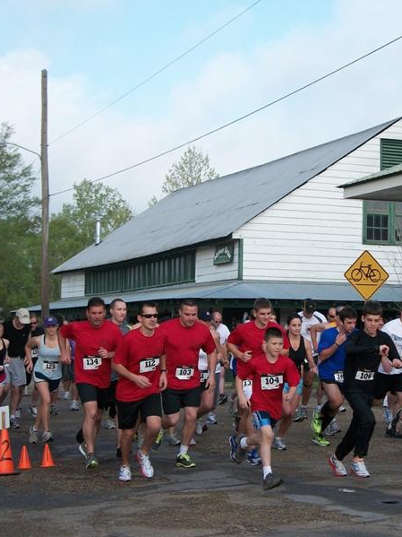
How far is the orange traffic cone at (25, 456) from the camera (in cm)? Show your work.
Endpoints: (22, 445), (26, 469)
Physical size ≈ 28.2 cm
Size in pixels = √((26 - 22)² + (469 - 445)²) = 24 px
Focal length ≈ 1060 px
Depth = focal length × physical size / size in pixels = 1060 × 28.2 / 24 = 1245.5 cm
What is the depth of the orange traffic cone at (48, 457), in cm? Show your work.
Endpoints: (48, 444), (44, 468)
Physical size ≈ 28.1 cm
Size in pixels = √((48 - 44)² + (468 - 444)²) = 24 px
Depth = focal length × physical size / size in pixels = 1060 × 28.1 / 24 = 1241.1 cm
